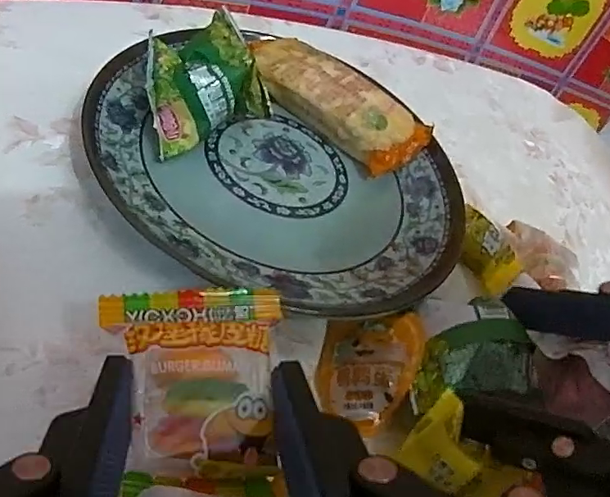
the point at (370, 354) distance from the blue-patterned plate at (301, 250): 5.3cm.
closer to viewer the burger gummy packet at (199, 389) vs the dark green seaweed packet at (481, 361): The burger gummy packet.
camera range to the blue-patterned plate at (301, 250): 19.6cm.
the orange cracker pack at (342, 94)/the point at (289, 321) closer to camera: The point at (289, 321).
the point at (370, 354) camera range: 16.3cm.
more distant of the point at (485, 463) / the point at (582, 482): The point at (485, 463).
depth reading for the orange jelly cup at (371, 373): 15.9cm.
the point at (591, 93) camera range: 51.7cm.
